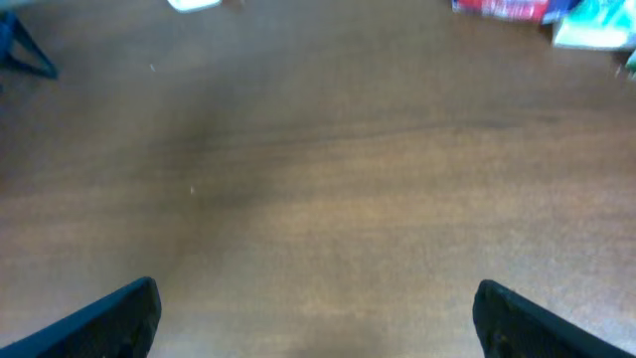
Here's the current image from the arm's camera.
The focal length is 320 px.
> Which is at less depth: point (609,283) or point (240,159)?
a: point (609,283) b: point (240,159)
a
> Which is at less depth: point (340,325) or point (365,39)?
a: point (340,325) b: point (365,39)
a
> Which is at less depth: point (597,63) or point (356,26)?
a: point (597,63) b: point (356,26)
a
